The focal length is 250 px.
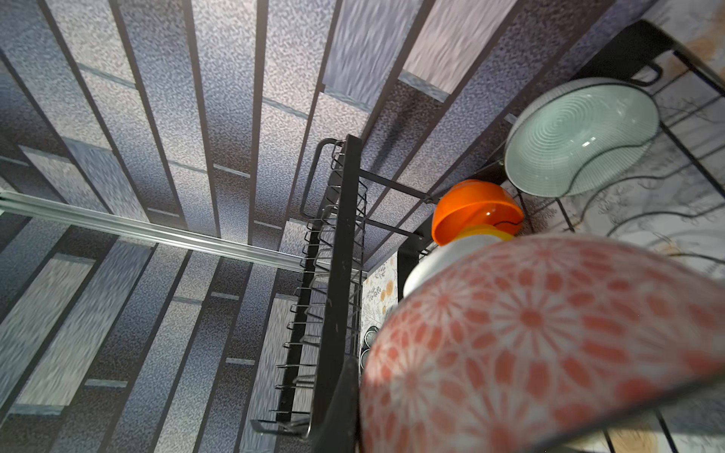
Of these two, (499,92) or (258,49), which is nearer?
(258,49)

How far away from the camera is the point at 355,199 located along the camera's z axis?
0.241m

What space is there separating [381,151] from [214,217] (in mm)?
492

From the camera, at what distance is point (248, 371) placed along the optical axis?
0.666 meters

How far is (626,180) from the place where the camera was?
0.235 m

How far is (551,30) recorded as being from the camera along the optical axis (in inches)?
12.14

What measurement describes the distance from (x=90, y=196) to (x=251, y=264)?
40.5 cm

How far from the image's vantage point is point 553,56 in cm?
32.8

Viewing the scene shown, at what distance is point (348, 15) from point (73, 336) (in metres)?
0.839

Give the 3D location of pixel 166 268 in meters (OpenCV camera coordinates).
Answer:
(-0.557, 0.105, 0.706)

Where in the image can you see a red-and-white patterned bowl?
[549, 344]

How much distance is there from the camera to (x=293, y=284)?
0.820m

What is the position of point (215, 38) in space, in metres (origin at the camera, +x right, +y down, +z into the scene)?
(-0.200, -0.236, 0.338)

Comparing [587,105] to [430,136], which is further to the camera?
[430,136]

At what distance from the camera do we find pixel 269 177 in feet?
1.800

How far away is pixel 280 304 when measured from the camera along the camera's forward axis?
776 millimetres

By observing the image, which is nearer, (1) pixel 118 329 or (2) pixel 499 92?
(2) pixel 499 92

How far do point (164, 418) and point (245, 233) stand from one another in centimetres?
43.4
